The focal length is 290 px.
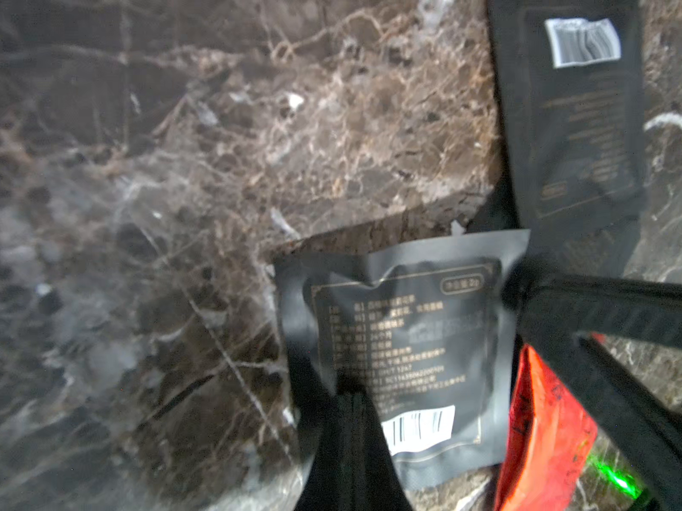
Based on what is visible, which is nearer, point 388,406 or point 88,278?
point 88,278

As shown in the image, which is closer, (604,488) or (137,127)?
(137,127)

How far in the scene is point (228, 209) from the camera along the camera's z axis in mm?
78

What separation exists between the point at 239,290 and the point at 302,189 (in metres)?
0.032

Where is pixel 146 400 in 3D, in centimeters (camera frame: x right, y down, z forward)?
(-5.1, 3.6, 7.9)

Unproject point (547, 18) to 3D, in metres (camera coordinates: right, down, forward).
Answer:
(0.076, -0.082, 0.098)

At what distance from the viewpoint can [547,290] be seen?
0.087 metres

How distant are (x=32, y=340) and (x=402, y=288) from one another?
9.4 cm

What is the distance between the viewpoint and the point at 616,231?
133 mm

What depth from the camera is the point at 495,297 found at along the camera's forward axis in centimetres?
10.2

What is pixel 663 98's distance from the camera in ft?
0.424

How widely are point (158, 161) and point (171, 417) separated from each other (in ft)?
0.208

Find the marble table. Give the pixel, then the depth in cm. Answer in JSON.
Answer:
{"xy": [177, 178], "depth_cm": 7.3}

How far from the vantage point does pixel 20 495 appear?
0.244 feet

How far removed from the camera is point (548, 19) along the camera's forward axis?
99 millimetres

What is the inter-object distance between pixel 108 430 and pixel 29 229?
49 mm

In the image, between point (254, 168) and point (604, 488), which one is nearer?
point (254, 168)

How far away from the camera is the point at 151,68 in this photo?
0.068 metres
